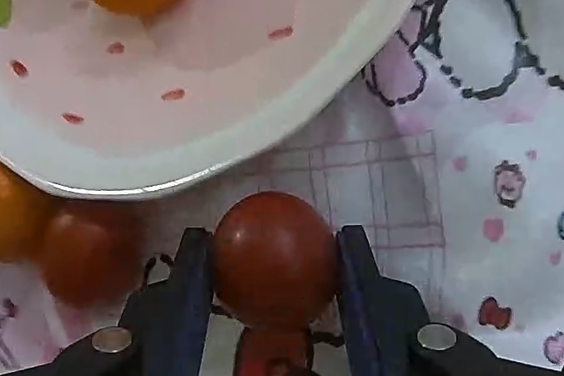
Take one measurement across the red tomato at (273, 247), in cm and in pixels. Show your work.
Real size ≈ 3.1 cm
Opposite edges: (270, 191), (279, 330)
Size in the image = √((279 − 270)² + (330 − 191)²) = 139 px
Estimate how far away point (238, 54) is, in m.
0.161
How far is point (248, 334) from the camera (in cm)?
14.0
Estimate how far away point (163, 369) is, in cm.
7.3
